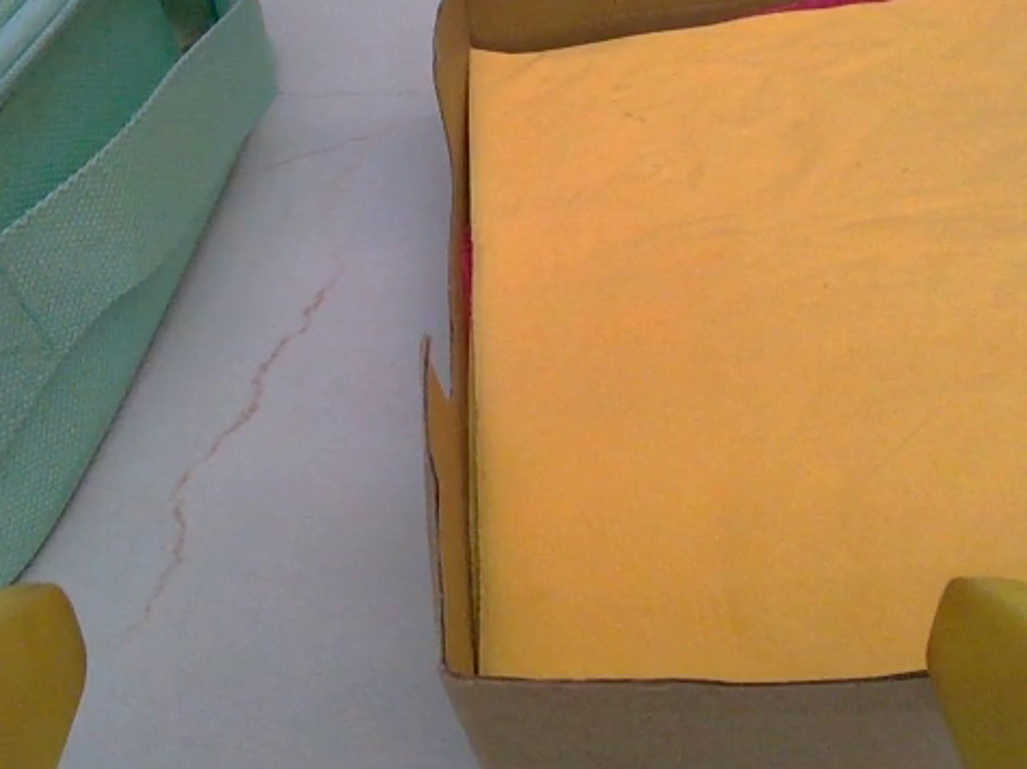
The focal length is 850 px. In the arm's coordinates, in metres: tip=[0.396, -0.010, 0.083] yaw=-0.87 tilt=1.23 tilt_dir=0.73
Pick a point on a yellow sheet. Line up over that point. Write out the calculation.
Yellow sheet: at (824, 331)
Going straight down, the gripper lands at: (516, 690)
Error right in the image ≈ 0.064 m
Error up in the image ≈ 0.081 m
Image right, in the arm's axes = (cos(yaw), sin(yaw)) = (cos(-0.87), sin(-0.87)) = (0.645, -0.764)
Image up, in the arm's axes = (-sin(yaw), cos(yaw)) = (0.764, 0.645)
Move = error right × image right + error up × image up = 0.064 × (0.645, -0.764) + 0.081 × (0.764, 0.645) = (0.103, 0.003) m
Target = tip + move = (0.396, -0.010) + (0.103, 0.003) = (0.499, -0.007) m
Length of the move = √(0.103² + 0.003²) = 0.103 m
Lined up already (within 0.02 m)? 0.103 ≥ 0.02, so no
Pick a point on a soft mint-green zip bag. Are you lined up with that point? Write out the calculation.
Soft mint-green zip bag: at (37, 72)
Going straight down, the gripper lands at: (516, 690)
Error right in the image ≈ -0.095 m
Error up in the image ≈ 0.120 m
Image right, in the arm's axes = (cos(yaw), sin(yaw)) = (cos(-0.87), sin(-0.87)) = (0.645, -0.764)
Image up, in the arm's axes = (-sin(yaw), cos(yaw)) = (0.764, 0.645)
Move = error right × image right + error up × image up = -0.095 × (0.645, -0.764) + 0.120 × (0.764, 0.645) = (0.030, 0.150) m
Target = tip + move = (0.396, -0.010) + (0.030, 0.150) = (0.426, 0.140) m
Length of the move = √(0.030² + 0.150²) = 0.153 m
Lined up (within 0.02 m)? 0.153 ≥ 0.02, so no
